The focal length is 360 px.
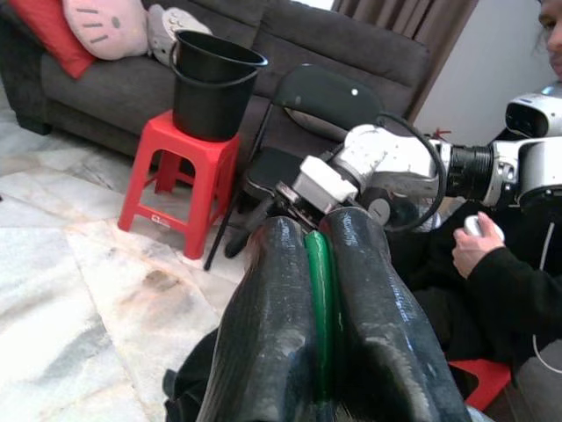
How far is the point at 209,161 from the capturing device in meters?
1.196

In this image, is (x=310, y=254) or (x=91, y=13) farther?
(x=91, y=13)

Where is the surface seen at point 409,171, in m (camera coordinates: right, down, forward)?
(0.129, -0.041, 0.368)

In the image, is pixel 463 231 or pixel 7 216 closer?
pixel 463 231

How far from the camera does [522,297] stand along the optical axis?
58.9cm

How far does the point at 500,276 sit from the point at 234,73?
2.771 feet

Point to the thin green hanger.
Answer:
[317,290]

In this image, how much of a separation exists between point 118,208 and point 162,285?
1.343 feet

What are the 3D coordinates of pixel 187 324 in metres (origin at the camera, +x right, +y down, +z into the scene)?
(-0.299, 0.347, 1.082)

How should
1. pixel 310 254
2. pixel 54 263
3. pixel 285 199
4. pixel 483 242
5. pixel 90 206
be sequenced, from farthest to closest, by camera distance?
pixel 90 206 > pixel 54 263 > pixel 483 242 > pixel 285 199 > pixel 310 254

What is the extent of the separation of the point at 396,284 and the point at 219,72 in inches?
41.95

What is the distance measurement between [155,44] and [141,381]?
53.73 inches

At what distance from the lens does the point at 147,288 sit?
113.0cm

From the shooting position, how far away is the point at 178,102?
1156mm

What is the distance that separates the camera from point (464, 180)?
1.242 feet

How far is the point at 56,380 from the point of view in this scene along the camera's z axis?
0.839 metres

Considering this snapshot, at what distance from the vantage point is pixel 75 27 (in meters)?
1.328

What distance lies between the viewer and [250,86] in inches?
44.16
